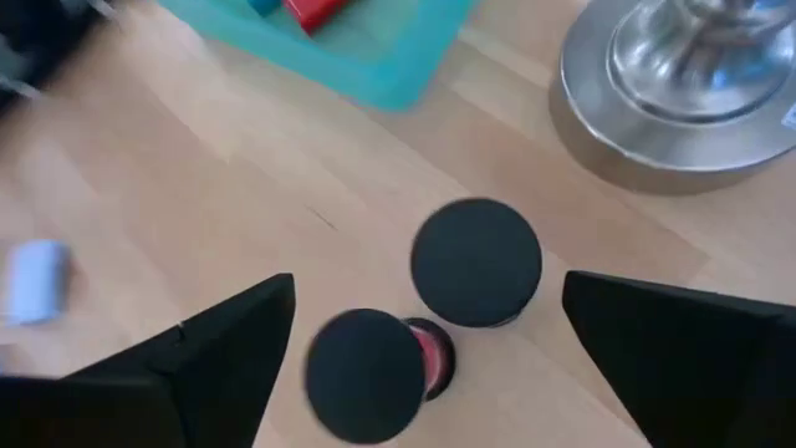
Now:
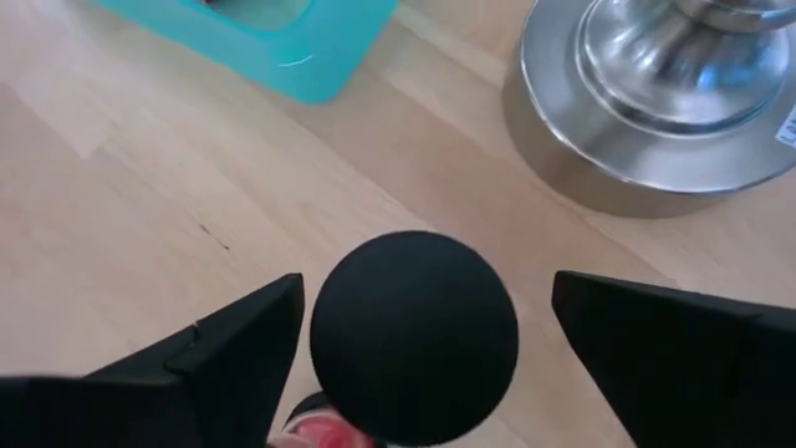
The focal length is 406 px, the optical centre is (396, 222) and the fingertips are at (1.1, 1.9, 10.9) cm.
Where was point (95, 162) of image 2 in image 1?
[231, 163]
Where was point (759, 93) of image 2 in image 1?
[769, 85]
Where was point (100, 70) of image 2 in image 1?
[233, 94]
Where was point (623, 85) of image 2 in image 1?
[646, 88]
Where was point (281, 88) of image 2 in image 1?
[371, 102]
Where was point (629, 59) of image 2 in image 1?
[648, 68]
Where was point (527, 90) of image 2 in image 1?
[566, 94]
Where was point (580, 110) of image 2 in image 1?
[610, 109]
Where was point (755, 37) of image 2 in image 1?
[757, 43]
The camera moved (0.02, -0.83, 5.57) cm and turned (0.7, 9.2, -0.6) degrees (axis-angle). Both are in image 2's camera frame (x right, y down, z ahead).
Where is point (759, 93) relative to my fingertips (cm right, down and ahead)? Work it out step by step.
Same point in image 1: (769, 85)
Lens distortion: small
With the camera's turn undone = (769, 85) rotated by (-0.7, -9.2, 0.6) degrees = (664, 109)
Shift in x = 664 − 759 = -95 px
Pixels from centre = 664 − 396 = 268 px
Depth = (focal length × move right − pixels from centre × move ahead) / shift = (406 × 0.02 − 268 × 5.57) / (-95) = (8.12 − 1492.76) / (-95) = -1484.64 / (-95) = 15.6 cm
Right of the camera ≈ 14.1 cm
Down from the camera ≈ -5.0 cm
Offset = (right, down, depth) − fingertips = (14.1, -5.0, 15.6) − (1.1, 1.9, 10.9) = (13.0, -6.9, 4.7) cm
Between the fingers? no
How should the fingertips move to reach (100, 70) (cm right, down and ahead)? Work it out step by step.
Same point in image 1: (233, 94)
Lens distortion: small
With the camera's turn undone = (233, 94) rotated by (-0.7, -9.2, 0.6) degrees = (154, 87)
Shift in x = 154 − 100 = 54 px
Pixels from centre = 154 − 396 = -242 px
Depth = (focal length × move right − pixels from centre × move ahead) / shift = (406 × 0.02 − (-242) × 5.57) / 54 = (8.12 − (-1347.94)) / 54 = 1356.06 / 54 = 25.1 cm
Right of the camera ≈ -18.5 cm
Down from the camera ≈ -9.6 cm
Offset = (right, down, depth) − fingertips = (-18.5, -9.6, 25.1) − (1.1, 1.9, 10.9) = (-19.6, -11.5, 14.2) cm
Between the fingers? no
